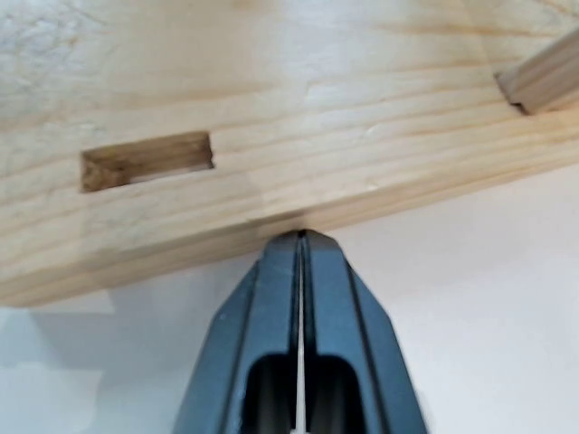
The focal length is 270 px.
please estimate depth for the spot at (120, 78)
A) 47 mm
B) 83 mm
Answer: B
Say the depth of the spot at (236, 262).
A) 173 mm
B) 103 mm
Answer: B
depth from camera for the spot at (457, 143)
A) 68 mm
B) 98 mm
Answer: B
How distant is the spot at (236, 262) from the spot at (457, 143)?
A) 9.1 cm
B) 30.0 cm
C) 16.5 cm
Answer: A
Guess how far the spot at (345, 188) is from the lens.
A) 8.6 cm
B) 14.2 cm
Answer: A
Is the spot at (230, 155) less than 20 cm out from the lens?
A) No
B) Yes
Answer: B
